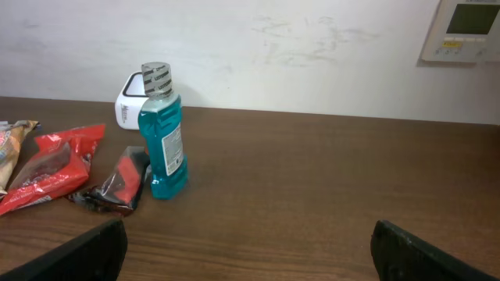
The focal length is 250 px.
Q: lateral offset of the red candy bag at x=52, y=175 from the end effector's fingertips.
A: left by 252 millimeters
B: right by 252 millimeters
A
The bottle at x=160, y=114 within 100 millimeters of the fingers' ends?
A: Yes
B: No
B
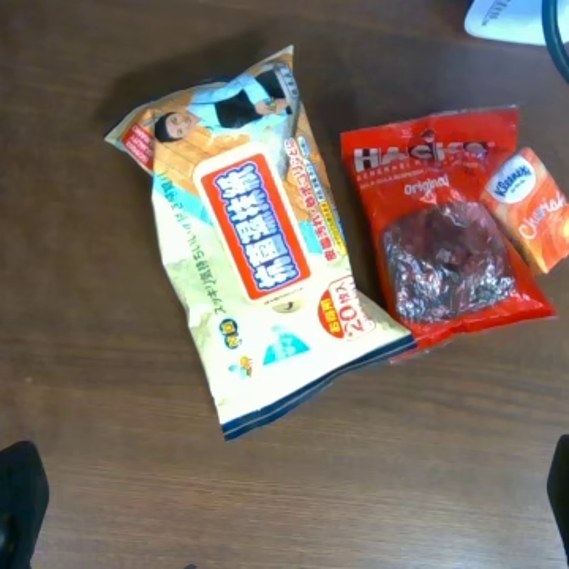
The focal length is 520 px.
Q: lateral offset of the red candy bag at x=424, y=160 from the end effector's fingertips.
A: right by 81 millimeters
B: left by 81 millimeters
A
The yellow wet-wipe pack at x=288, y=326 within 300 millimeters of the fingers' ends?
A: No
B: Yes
B
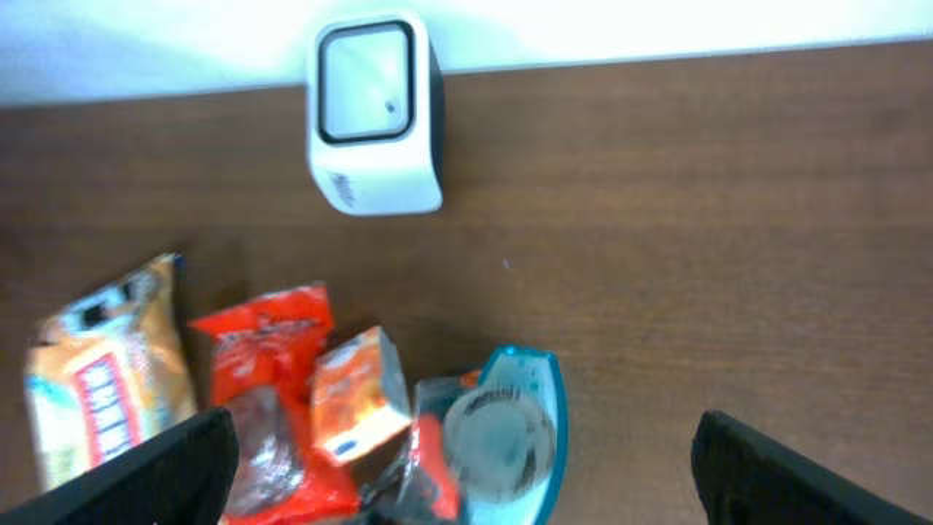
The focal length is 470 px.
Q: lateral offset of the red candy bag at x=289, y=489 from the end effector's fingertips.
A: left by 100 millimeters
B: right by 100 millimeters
A
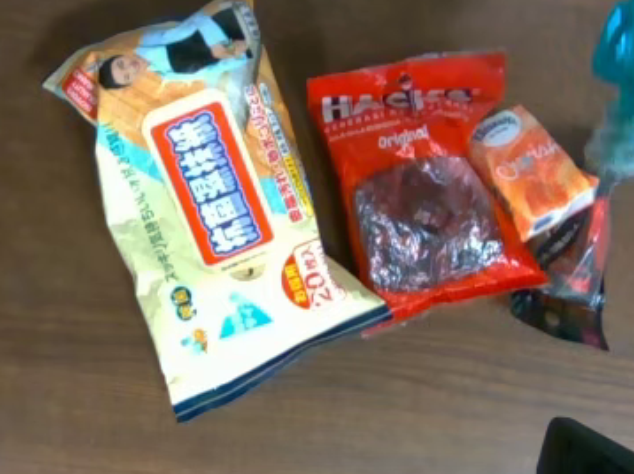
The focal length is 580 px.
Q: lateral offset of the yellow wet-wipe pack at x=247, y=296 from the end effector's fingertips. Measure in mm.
left by 8 millimeters
